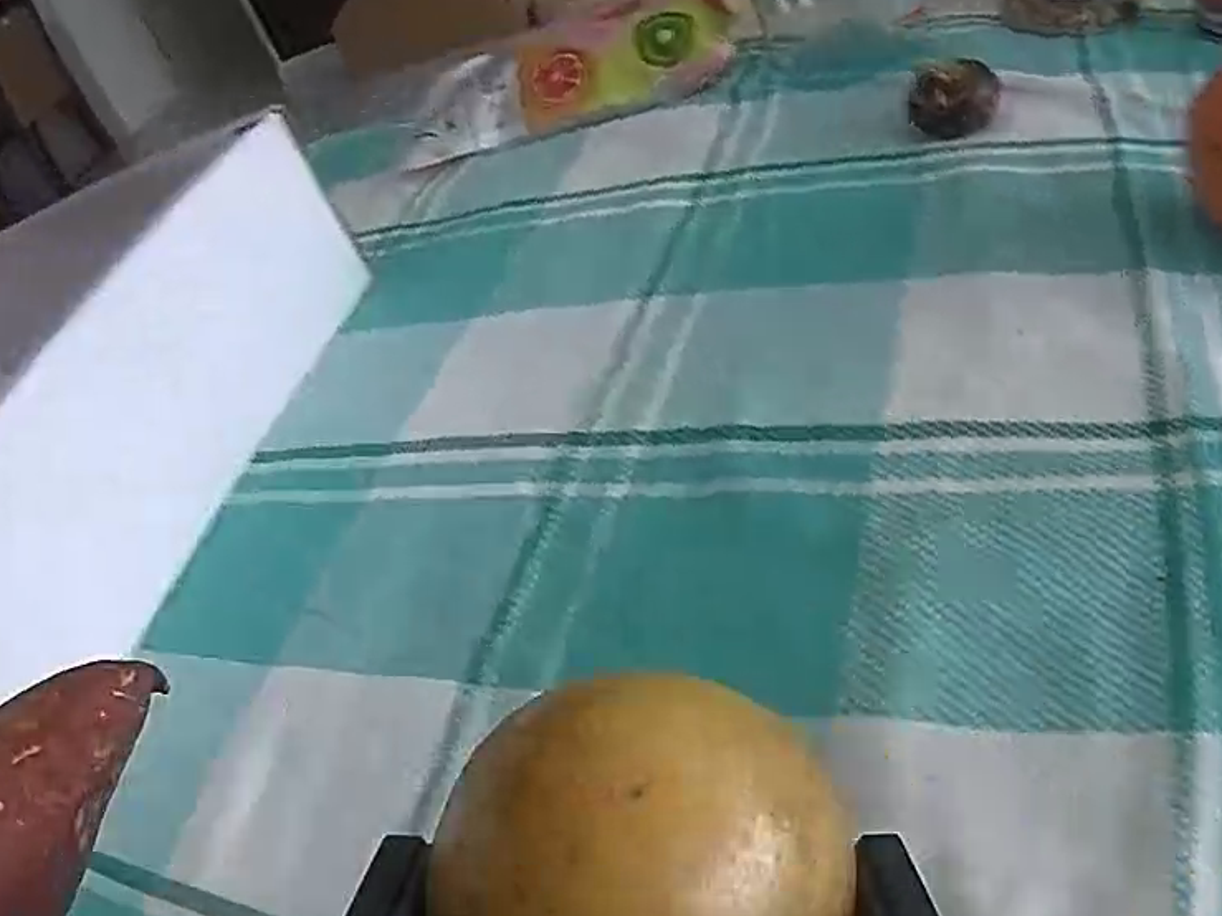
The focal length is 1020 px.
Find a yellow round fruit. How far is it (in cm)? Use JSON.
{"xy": [642, 883], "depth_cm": 8.8}
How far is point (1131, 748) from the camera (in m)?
0.197
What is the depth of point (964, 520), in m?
0.253
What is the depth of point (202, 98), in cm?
358.1
